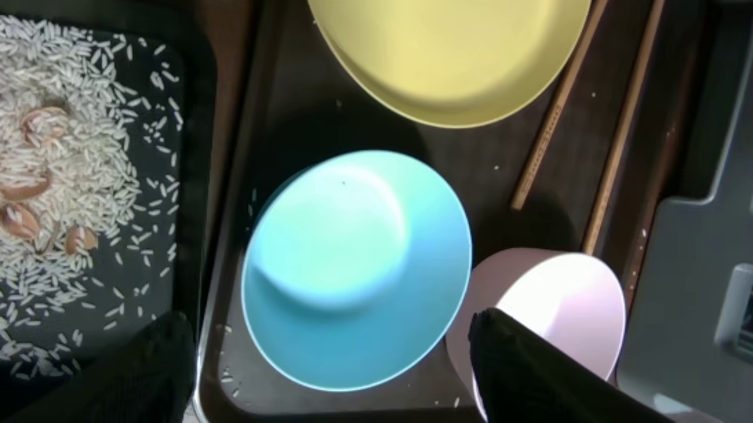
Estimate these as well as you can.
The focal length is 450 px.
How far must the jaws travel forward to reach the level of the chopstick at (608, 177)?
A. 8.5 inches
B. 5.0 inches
A.
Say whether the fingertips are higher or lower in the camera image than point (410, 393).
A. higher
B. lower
A.
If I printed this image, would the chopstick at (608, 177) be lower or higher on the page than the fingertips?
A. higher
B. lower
A.
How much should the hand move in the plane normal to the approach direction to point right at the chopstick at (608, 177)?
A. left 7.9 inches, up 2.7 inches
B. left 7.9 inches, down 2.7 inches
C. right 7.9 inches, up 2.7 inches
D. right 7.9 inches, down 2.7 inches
D.
